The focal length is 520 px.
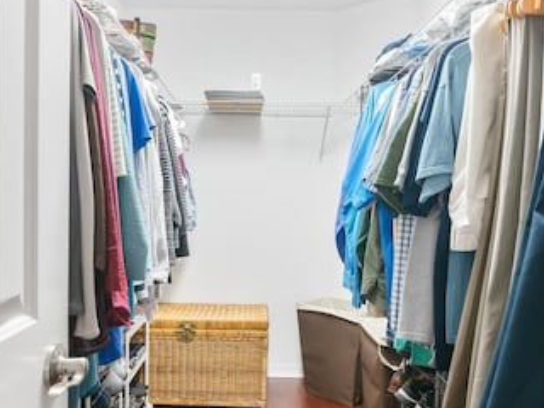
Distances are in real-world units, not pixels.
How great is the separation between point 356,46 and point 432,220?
2.12 metres

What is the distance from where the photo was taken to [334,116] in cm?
333

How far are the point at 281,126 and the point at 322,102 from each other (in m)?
0.29

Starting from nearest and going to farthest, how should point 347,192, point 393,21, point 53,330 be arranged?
point 53,330 < point 347,192 < point 393,21

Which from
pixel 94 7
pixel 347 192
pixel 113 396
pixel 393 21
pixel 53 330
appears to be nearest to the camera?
pixel 53 330

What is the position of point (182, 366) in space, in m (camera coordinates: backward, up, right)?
(-2.75, -0.88, -0.48)

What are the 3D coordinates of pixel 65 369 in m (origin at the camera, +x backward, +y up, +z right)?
(-0.72, -0.24, -0.30)

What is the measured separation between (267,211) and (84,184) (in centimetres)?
229

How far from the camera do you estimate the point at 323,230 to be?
3.35 meters

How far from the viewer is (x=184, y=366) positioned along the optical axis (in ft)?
9.03

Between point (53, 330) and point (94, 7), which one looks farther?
point (94, 7)

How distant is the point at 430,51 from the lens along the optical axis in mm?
1652

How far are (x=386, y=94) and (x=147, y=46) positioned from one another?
1199 millimetres

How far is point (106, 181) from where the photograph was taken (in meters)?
1.15

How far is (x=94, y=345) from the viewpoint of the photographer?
1.15 meters

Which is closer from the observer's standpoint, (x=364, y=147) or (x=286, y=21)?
(x=364, y=147)

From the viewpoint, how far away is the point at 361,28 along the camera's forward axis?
3.26 m

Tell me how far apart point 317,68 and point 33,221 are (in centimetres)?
289

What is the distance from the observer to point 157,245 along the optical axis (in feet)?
5.78

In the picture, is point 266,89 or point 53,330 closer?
point 53,330

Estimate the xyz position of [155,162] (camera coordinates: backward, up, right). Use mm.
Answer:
(-1749, 138, -395)

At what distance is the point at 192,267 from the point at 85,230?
2.28 meters

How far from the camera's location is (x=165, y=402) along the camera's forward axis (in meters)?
2.75
